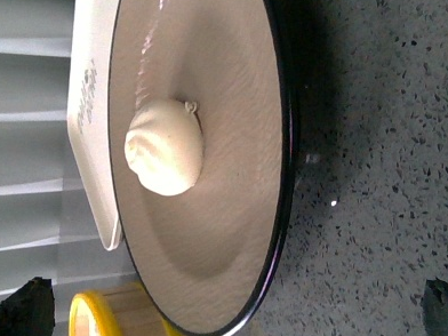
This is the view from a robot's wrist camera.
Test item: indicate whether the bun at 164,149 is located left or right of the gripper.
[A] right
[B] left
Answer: [B]
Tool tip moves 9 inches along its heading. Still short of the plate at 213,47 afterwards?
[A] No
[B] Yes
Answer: [A]
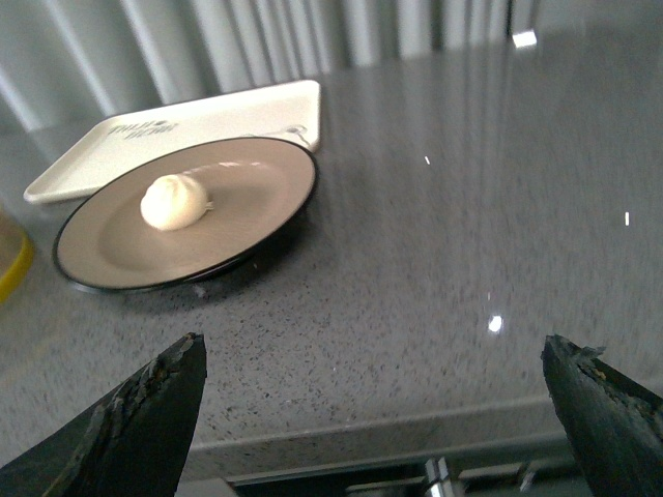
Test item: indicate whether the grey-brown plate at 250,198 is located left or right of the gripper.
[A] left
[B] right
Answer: [A]
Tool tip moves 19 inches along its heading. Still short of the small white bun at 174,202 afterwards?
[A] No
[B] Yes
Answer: [A]
